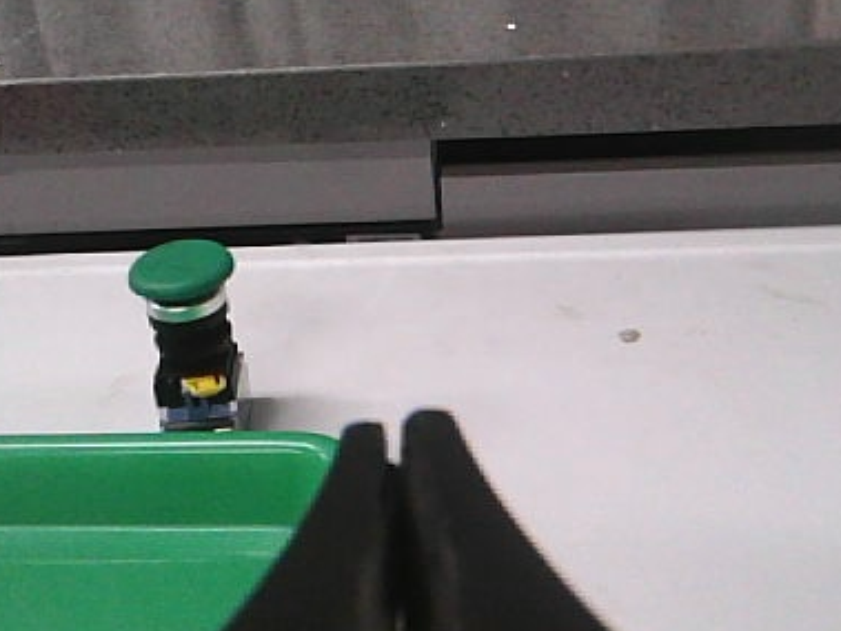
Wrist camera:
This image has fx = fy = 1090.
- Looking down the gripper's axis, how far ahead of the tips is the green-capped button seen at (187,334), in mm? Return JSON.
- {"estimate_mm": 252}
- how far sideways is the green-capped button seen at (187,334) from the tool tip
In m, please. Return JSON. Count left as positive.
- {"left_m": 0.077}
